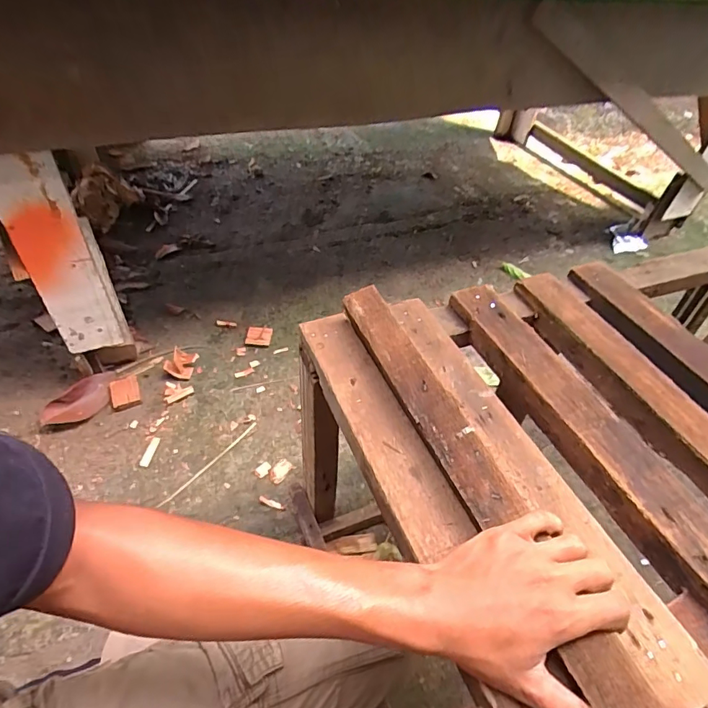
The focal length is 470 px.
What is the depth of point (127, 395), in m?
1.00
